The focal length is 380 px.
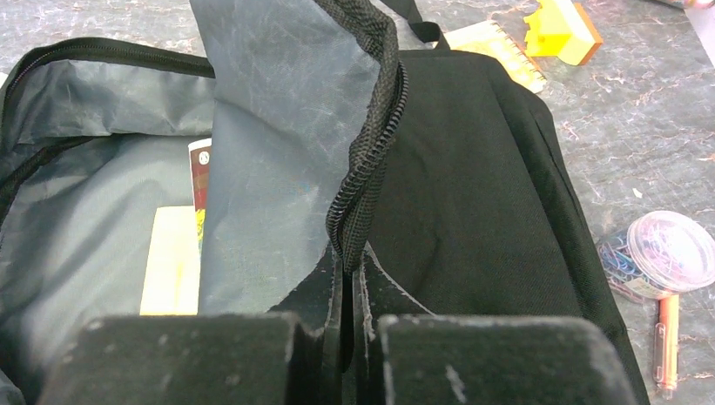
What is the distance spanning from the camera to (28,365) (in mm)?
231

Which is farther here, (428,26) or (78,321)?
(428,26)

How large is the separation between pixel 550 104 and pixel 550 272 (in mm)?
257

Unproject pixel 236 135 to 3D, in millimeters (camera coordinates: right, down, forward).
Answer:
(-70, -39, 218)

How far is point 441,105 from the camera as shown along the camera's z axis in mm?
282

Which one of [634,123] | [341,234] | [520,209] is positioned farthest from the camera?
[634,123]

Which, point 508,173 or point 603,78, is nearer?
point 508,173

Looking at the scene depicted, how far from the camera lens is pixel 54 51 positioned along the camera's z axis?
0.807 ft

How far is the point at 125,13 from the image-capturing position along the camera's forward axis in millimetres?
405

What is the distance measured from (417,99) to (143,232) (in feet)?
0.743

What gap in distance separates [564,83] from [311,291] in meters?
0.432

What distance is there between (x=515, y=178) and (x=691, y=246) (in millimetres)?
153

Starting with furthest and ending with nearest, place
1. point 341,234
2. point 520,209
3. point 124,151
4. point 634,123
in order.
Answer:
1. point 634,123
2. point 124,151
3. point 520,209
4. point 341,234

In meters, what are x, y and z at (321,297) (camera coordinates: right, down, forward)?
(-0.008, 0.022, 0.088)

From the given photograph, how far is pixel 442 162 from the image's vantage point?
259 mm

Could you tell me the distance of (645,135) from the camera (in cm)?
39.2

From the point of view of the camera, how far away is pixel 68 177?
28.8cm

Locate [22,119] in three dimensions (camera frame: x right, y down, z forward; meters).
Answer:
(-0.236, -0.058, 0.261)

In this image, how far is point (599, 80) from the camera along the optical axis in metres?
0.423

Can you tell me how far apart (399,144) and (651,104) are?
1.100 ft

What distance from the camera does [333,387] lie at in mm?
57

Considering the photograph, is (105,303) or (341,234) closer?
(341,234)

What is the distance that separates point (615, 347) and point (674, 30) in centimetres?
48.5
